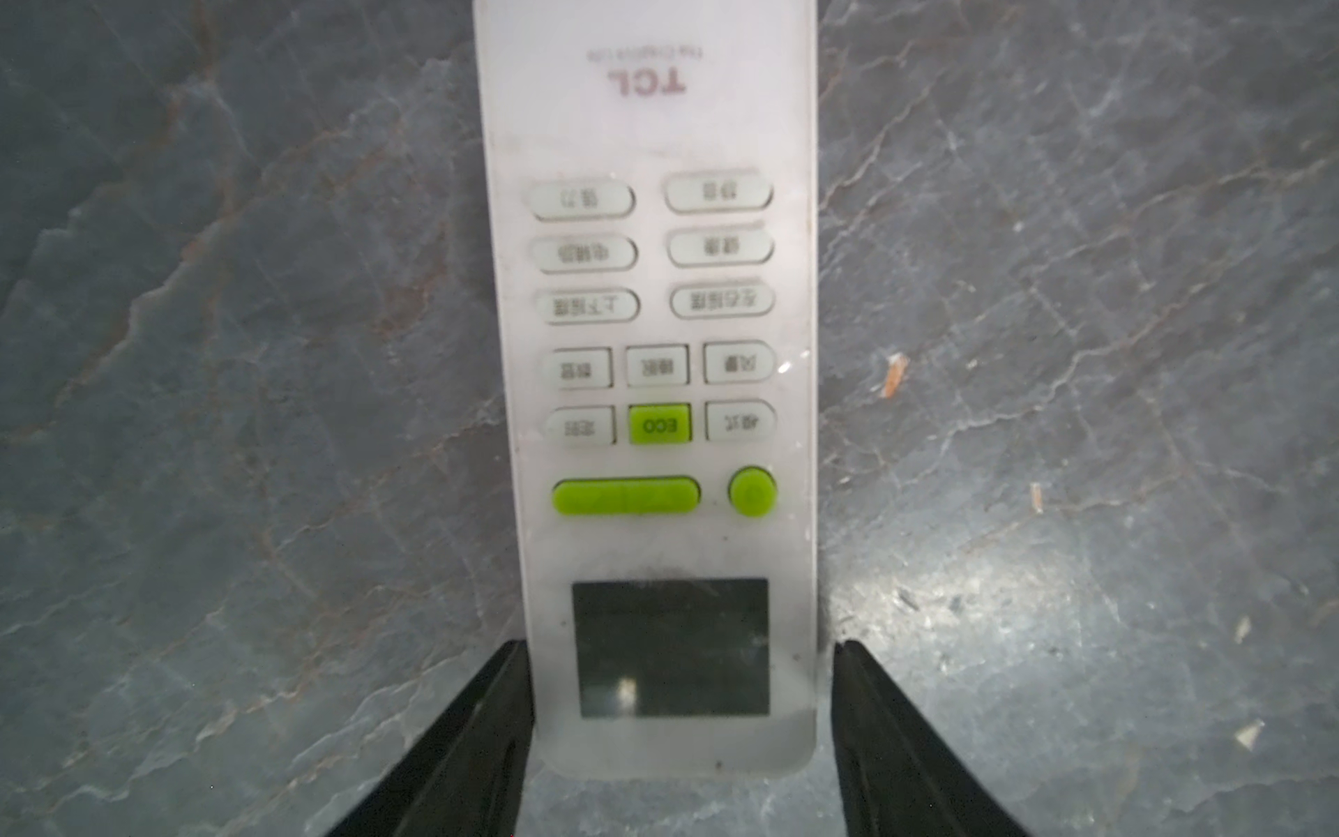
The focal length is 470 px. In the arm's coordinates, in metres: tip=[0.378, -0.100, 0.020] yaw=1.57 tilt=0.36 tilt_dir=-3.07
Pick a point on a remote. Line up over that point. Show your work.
Remote: pixel (653, 109)
Going straight down, the gripper lands at: (674, 675)
Gap right in the picture ~ -0.003 m
Gap up in the picture ~ 0.097 m
Picture right, in the arm's axes = (cos(yaw), sin(yaw)) = (cos(1.57), sin(1.57)) = (0.001, 1.000)
Picture up, in the arm's axes = (-sin(yaw), cos(yaw)) = (-1.000, 0.001)
Move = gap right * picture right + gap up * picture up = -0.003 * (0.001, 1.000) + 0.097 * (-1.000, 0.001) = (-0.097, -0.003) m
Target = tip + move = (0.378, -0.100) + (-0.097, -0.003) = (0.281, -0.103) m
Distance to move = sqrt((-0.097)**2 + (-0.003)**2) = 0.097 m
Lined up before moving (within 0.02 m)? 0.097 >= 0.02, so no
